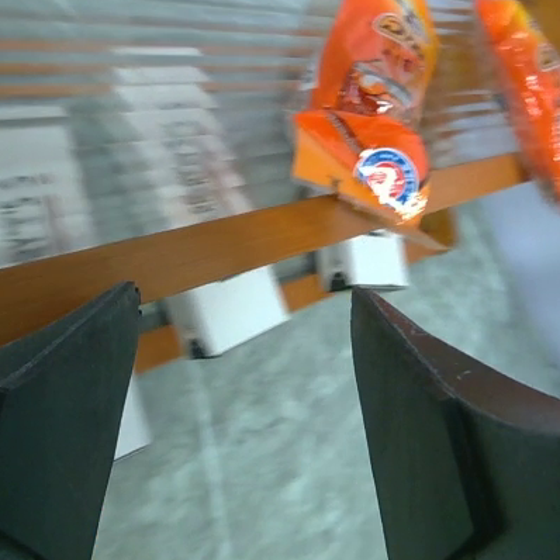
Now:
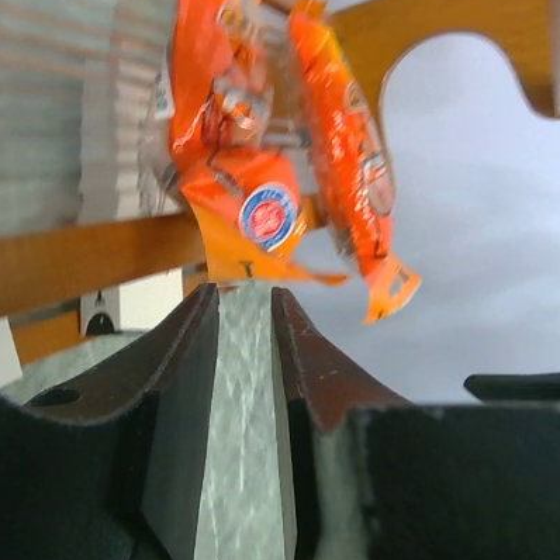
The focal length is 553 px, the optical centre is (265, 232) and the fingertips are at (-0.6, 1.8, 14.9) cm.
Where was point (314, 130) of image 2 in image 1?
[510, 94]
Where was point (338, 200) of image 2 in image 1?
[540, 154]
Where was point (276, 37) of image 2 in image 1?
[466, 16]
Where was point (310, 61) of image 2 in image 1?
[499, 32]
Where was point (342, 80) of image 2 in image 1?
[533, 43]
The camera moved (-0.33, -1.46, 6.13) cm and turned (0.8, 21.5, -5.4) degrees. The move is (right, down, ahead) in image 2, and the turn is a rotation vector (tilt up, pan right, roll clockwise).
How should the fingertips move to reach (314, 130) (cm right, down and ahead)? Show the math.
Same point in image 1: (510, 94)
Lens distortion: small, but the point shifts too little to triangulate reliably
Estimated depth ~ 28.5 cm
Right of the camera = (x - centre x) * depth / focal length = (314 - 265) * 28.5 / 553 = 2.5 cm
Down from the camera = (y - centre y) * depth / focal length = (130 - 232) * 28.5 / 553 = -5.3 cm
Offset = (right, down, depth) - fingertips = (2.5, -5.3, 28.5) - (-0.6, 1.8, 14.9) = (3.1, -7.1, 13.6) cm
Would closing now pinch that exact spot? no
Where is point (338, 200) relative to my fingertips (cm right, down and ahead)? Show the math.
Same point in image 1: (540, 154)
Lens distortion: small, but the point shifts too little to triangulate reliably
Estimated depth ~ 28.9 cm
Right of the camera = (x - centre x) * depth / focal length = (338 - 265) * 28.9 / 553 = 3.8 cm
Down from the camera = (y - centre y) * depth / focal length = (200 - 232) * 28.9 / 553 = -1.7 cm
Offset = (right, down, depth) - fingertips = (3.8, -1.7, 28.9) - (-0.6, 1.8, 14.9) = (4.4, -3.5, 14.0) cm
Would closing now pinch that exact spot? no
